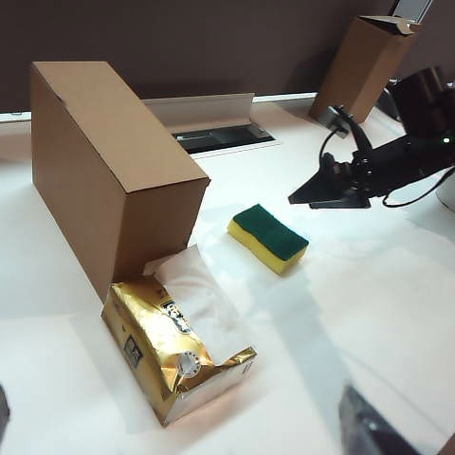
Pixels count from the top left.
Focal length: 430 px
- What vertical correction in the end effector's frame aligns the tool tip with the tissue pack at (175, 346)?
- down: 210 mm
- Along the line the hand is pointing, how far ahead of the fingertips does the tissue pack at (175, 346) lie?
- 231 mm
